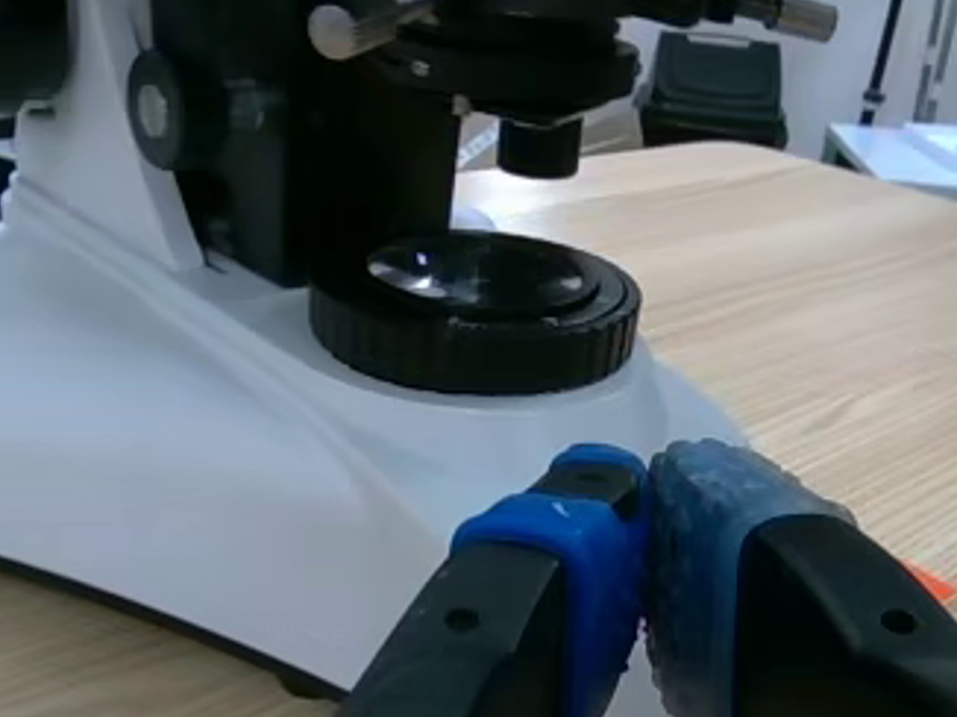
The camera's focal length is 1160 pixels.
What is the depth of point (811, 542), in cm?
11.4
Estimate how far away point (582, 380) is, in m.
0.21
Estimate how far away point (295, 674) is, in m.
0.23
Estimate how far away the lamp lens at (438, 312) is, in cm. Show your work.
Real span ≈ 6.0 cm
Opposite edges: (309, 312), (638, 312)
Apparent span = 638 - 309 = 329 px
Distance = focal length × real span / apparent span = 1160 × 6.0 / 329 = 21.2 cm
